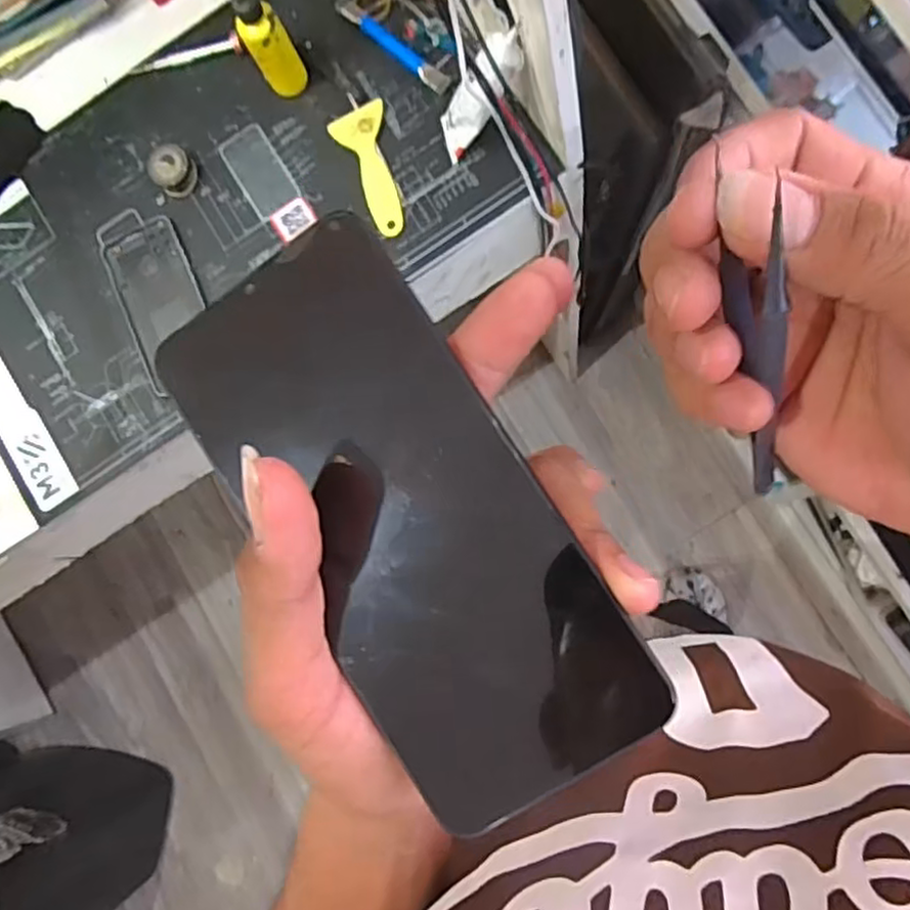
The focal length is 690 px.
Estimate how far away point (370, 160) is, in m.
0.628
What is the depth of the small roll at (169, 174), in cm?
64.2
